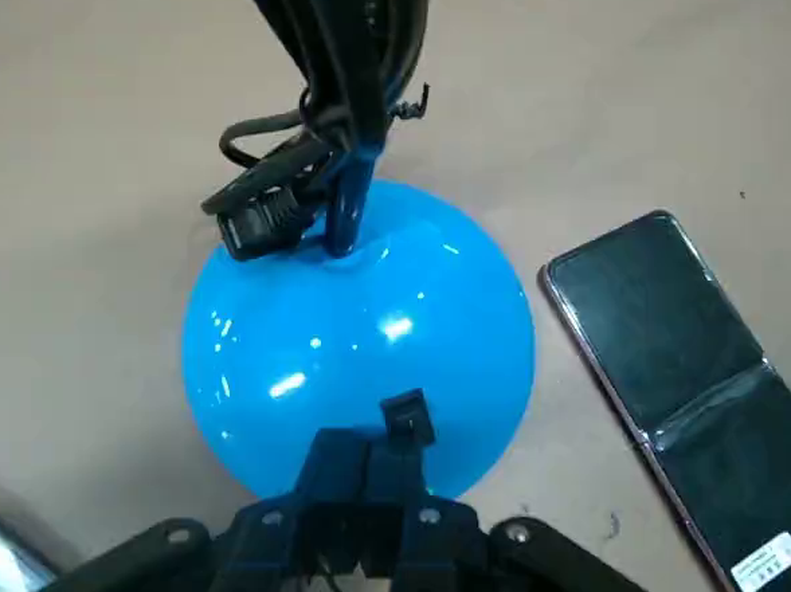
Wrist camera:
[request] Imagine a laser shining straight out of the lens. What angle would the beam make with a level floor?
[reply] ~72°
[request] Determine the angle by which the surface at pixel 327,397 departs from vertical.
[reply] ~88°
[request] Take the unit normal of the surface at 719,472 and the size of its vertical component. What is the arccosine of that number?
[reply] ~2°
